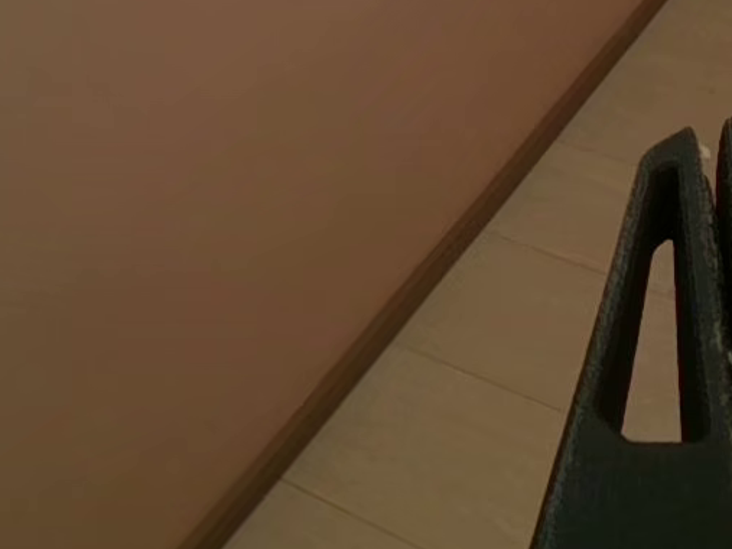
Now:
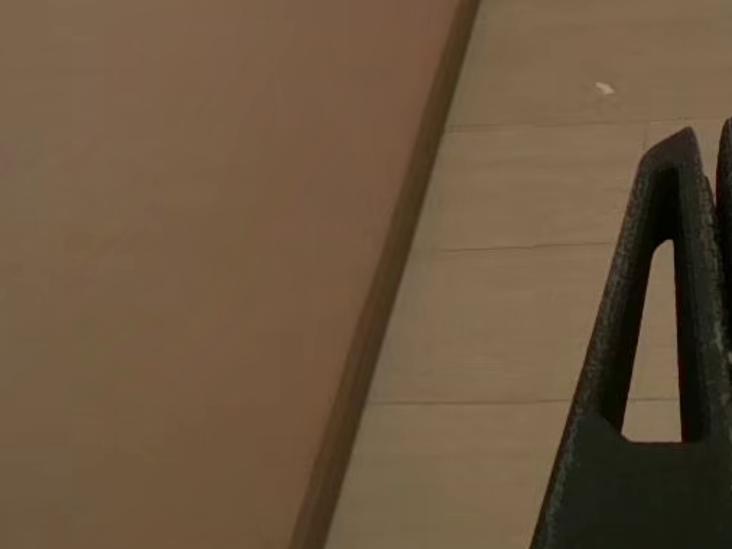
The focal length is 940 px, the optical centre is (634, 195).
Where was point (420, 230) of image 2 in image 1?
[498, 217]
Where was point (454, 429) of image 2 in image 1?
[449, 392]
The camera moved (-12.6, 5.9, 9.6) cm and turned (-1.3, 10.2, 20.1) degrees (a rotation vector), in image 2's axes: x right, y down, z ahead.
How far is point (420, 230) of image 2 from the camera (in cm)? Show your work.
Match in image 1: (498, 217)
Lens distortion: small
Without the rotation = (498, 217) rotated by (1.3, -10.2, -20.1) degrees = (338, 274)
Disparity in x = 338 - 420 = -82 px
Pixels from centre = 338 - 634 = -296 px
Depth = (focal length * move right - pixels from centre * move ahead) / disparity = (940 * (-12.6) - (-296) * 9.6) / (-82) = (-11844 - (-2841.6)) / (-82) = -9002.4 / (-82) = 109.8 cm
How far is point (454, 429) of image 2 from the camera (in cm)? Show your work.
Match in image 1: (449, 392)
Lens distortion: small
Without the rotation = (449, 392) rotated by (1.3, -10.2, -20.1) degrees = (353, 462)
Disparity in x = 353 - 454 = -101 px
Pixels from centre = 353 - 634 = -281 px
Depth = (focal length * move right - pixels from centre * move ahead) / disparity = (940 * (-12.6) - (-281) * 9.6) / (-101) = (-11844 - (-2697.6)) / (-101) = -9146.4 / (-101) = 90.6 cm
